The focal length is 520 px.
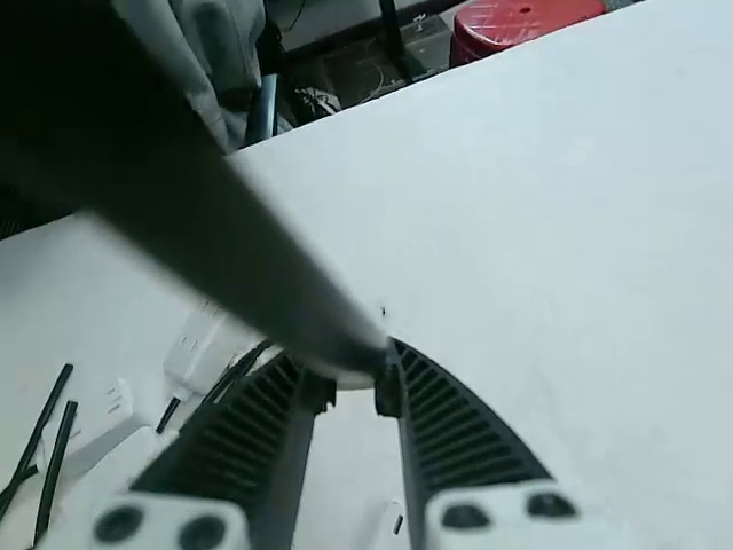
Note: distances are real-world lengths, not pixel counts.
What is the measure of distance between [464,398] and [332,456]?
6.23 inches

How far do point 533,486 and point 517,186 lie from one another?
269 millimetres

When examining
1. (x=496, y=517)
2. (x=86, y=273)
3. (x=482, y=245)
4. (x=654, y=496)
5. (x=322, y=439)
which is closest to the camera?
(x=496, y=517)

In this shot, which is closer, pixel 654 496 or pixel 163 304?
pixel 654 496

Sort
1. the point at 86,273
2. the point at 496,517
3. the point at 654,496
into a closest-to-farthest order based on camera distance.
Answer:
the point at 496,517, the point at 654,496, the point at 86,273

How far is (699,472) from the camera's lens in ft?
0.67

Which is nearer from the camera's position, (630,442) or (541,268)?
(630,442)

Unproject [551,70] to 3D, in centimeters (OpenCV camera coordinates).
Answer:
(14.2, -14.6, 38.9)

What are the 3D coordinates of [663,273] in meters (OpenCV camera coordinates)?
(0.152, 0.003, 0.261)

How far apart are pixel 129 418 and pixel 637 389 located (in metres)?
0.25

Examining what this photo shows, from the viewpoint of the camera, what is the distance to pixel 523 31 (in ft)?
2.89

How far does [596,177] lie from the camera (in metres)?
0.31

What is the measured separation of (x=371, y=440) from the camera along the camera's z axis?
24.4 cm

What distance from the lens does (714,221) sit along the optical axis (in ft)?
0.90

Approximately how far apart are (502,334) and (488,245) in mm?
60

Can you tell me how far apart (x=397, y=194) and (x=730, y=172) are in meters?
0.19

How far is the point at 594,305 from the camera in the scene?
0.26 metres

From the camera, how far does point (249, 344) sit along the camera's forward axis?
11.72 inches

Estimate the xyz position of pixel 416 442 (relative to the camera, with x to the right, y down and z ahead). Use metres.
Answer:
(0.010, 0.031, 0.093)

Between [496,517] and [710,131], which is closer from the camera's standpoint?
[496,517]

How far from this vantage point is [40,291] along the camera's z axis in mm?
376

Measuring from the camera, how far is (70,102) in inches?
1.88

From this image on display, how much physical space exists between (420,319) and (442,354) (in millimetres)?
25
